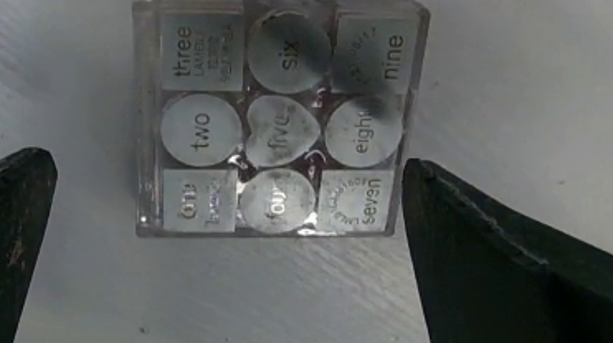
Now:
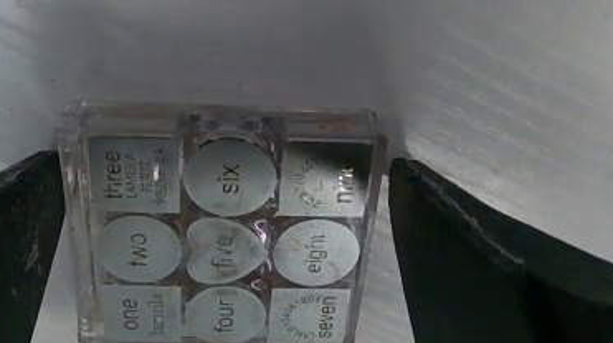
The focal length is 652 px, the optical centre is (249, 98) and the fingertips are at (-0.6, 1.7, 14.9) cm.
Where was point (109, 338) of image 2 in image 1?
[166, 229]
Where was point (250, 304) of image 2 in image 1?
[301, 187]
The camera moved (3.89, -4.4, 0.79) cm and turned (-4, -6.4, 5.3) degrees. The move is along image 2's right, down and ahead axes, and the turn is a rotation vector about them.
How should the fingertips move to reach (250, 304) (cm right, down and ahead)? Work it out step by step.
Match in image 1: (301, 187)
Lens distortion: small
Corrected for the turn = (301, 187) rotated by (4, 6.4, -5.3) degrees = (381, 133)
Disparity in y = 133 − 304 = -171 px
Pixels from centre = 133 − 98 = 35 px
Depth = (focal length × move down − pixels from centre × move ahead) ÷ disparity = (652 × (-4.4) − 35 × 0.79) ÷ (-171) = (-2868.8 − 27.65) ÷ (-171) = -2896.45 ÷ (-171) = 16.9 cm
Right of the camera = (x − centre x) × depth ÷ focal length = (250 − 249) × 16.9 ÷ 652 = 0.0 cm
Down from the camera = (y − centre y) × depth ÷ focal length = (304 − 98) × 16.9 ÷ 652 = 5.3 cm
From the fingertips = (right, down, depth) − fingertips = (0.0, 5.3, 16.9) − (-0.6, 1.7, 14.9) = (0.6, 3.6, 2.0) cm
Between the fingers? no
